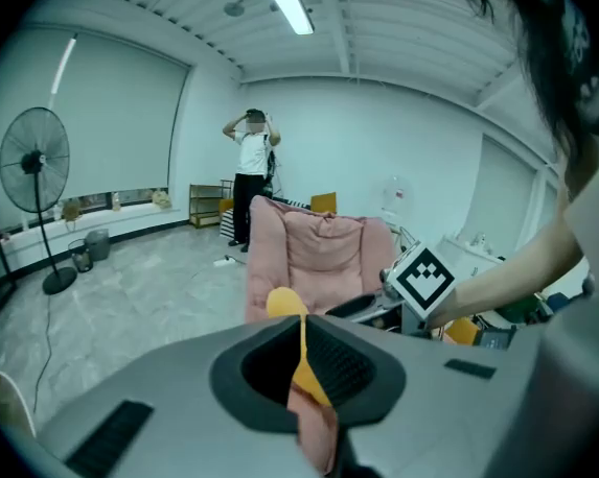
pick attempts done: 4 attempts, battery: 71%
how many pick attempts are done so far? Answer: 4 pick attempts are done so far.
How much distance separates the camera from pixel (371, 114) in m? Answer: approx. 1.71 m
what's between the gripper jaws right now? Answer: A yellow spoon-like utensil.
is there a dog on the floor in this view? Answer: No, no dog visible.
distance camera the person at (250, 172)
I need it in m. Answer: approx. 1.67 m
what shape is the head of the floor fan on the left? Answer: The fan head is round.
